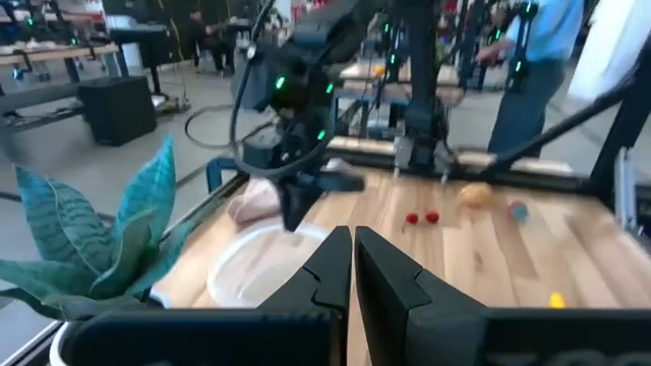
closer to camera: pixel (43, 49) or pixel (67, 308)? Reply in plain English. That would be pixel (67, 308).
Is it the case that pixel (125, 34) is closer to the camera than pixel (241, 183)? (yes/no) no
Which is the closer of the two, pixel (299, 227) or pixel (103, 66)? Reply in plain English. Pixel (299, 227) is closer.
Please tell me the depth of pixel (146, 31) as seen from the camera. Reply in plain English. 3.75 metres from the camera.
